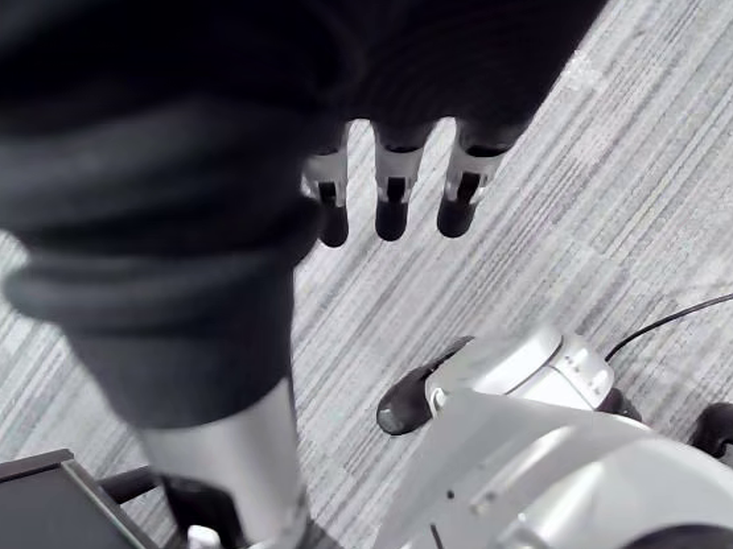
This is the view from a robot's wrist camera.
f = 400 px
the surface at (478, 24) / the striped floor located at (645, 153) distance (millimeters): 598
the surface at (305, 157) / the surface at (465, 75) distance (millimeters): 39
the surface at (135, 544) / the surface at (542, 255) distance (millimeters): 578
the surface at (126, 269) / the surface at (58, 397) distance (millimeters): 860
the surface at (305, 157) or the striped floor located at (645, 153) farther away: striped floor located at (645, 153)
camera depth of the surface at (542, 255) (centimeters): 54.9
